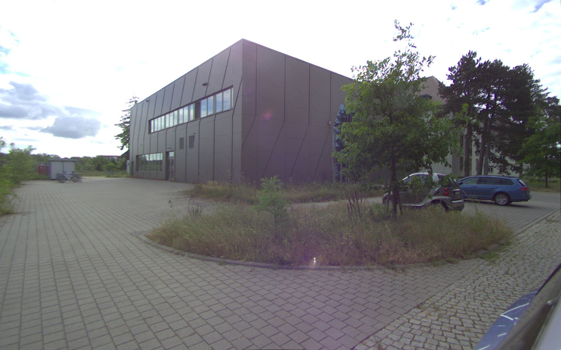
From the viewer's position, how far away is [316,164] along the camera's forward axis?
24786mm

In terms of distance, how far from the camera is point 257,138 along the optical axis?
20615 mm

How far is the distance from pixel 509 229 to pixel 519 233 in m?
0.46

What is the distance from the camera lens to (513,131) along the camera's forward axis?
42.0m

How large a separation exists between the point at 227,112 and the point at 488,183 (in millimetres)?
16575

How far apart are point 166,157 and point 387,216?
27501 mm

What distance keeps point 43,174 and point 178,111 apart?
72.5 feet

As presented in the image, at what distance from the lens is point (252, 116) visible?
20.4m

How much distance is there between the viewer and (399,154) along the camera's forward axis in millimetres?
8204

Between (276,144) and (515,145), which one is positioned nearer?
(276,144)

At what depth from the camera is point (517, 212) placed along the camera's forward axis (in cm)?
1185

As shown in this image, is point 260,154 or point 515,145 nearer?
point 260,154

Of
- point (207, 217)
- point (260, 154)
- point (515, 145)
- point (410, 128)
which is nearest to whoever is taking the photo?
point (207, 217)

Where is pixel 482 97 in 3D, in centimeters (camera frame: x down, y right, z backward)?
(-903, 2612, -3685)

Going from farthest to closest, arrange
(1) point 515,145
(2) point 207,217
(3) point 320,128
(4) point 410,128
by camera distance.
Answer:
(1) point 515,145, (3) point 320,128, (4) point 410,128, (2) point 207,217

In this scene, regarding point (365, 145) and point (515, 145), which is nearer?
point (365, 145)

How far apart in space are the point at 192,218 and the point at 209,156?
17.3 m

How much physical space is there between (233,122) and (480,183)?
15.5 metres

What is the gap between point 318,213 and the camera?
7791 millimetres

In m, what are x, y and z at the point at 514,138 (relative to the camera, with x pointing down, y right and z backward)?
(-4.09, 30.37, -36.96)

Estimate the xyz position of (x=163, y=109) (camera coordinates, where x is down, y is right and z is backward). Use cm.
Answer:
(-655, -1240, -3169)

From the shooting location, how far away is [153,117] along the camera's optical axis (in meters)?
34.6

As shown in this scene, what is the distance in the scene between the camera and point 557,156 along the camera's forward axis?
2876 cm
